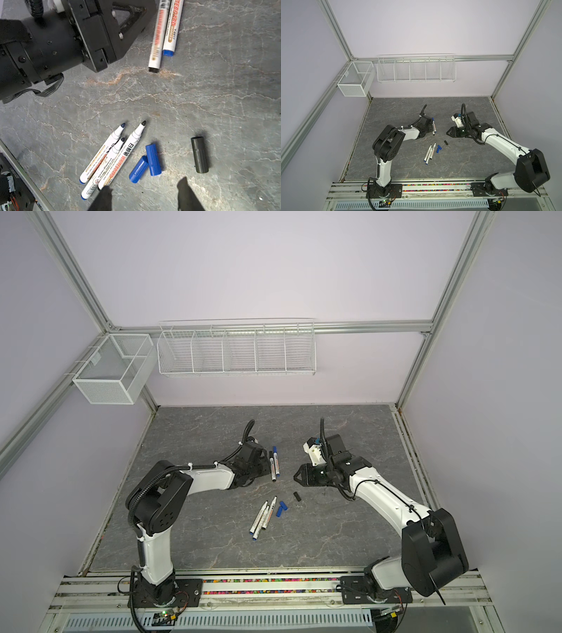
right of the claw: the black pen cap at (199, 155)? Yes.
if the hand moves 20 cm straight ahead, does it still fall short of the black pen cap at (199, 155) No.
